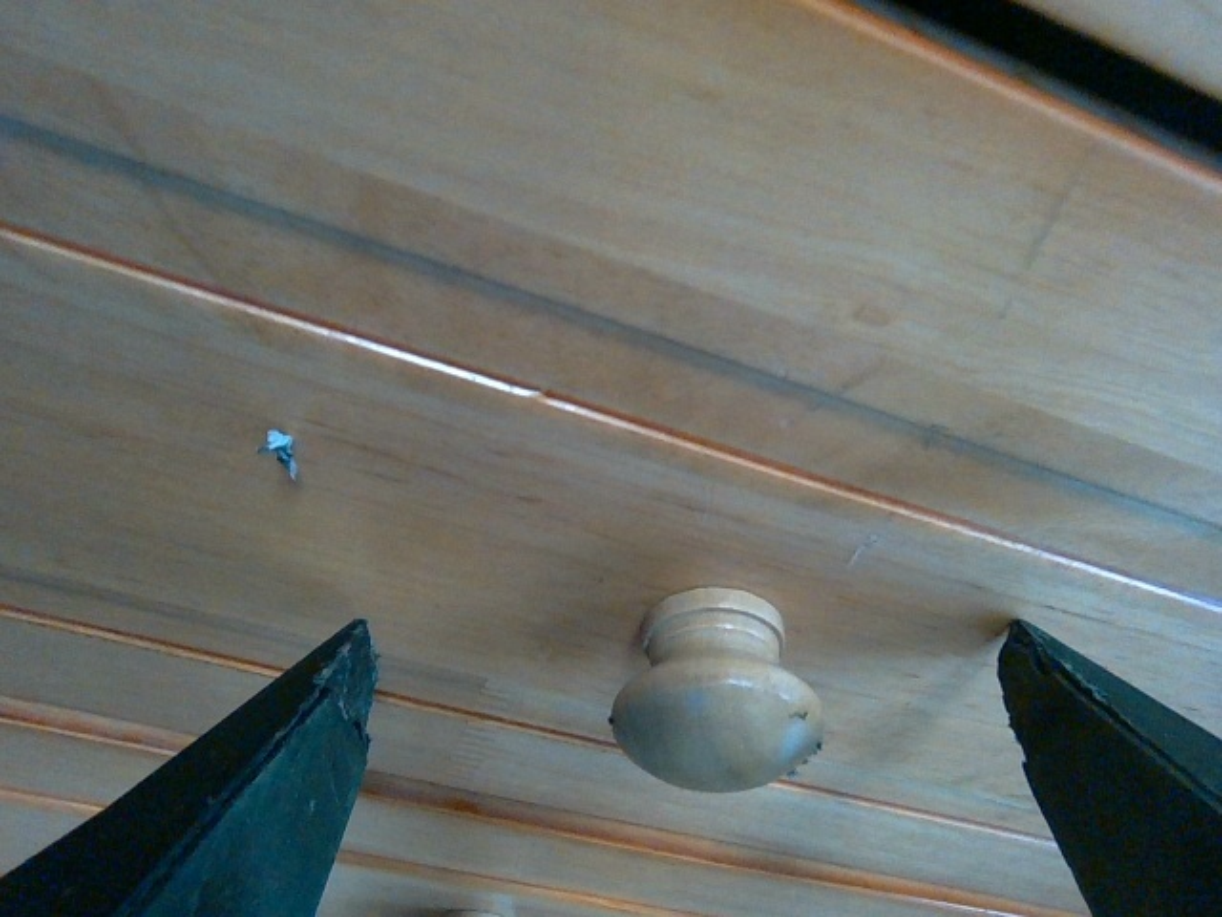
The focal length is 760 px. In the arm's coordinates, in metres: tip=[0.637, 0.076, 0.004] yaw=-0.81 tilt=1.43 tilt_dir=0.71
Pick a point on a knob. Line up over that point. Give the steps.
Knob: pixel (716, 698)
Spot straight below the gripper: (672, 638)
Offset right in the image ≈ 0.002 m
Offset up in the image ≈ -0.014 m
Image right, in the arm's axes = (cos(yaw), sin(yaw)) = (cos(-0.81), sin(-0.81)) = (0.689, -0.724)
Image up, in the arm's axes = (-sin(yaw), cos(yaw)) = (0.724, 0.689)
Move = offset right · image right + offset up · image up = 0.002 · (0.689, -0.724) + (-0.014) · (0.724, 0.689) = (-0.009, -0.011) m
New position = tip + move = (0.637, 0.076) + (-0.009, -0.011) = (0.628, 0.065) m
Distance to move = √((-0.009)² + (-0.011)²) = 0.014 m
Lined up already (within 0.02 m)? 0.014 < 0.02, so yes
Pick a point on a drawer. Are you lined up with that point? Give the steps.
Drawer: pixel (575, 325)
Spot straight below the gripper: (672, 638)
Offset right in the image ≈ -0.025 m
Offset up in the image ≈ -0.001 m
Image right, in the arm's axes = (cos(yaw), sin(yaw)) = (cos(-0.81), sin(-0.81)) = (0.689, -0.724)
Image up, in the arm's axes = (-sin(yaw), cos(yaw)) = (0.724, 0.689)
Move = offset right · image right + offset up · image up = -0.025 · (0.689, -0.724) + (-0.001) · (0.724, 0.689) = (-0.018, 0.017) m
New position = tip + move = (0.637, 0.076) + (-0.018, 0.017) = (0.619, 0.093) m
Distance to move = √((-0.018)² + 0.017²) = 0.025 m
Lined up (within 0.02 m)? 0.025 ≥ 0.02, so no
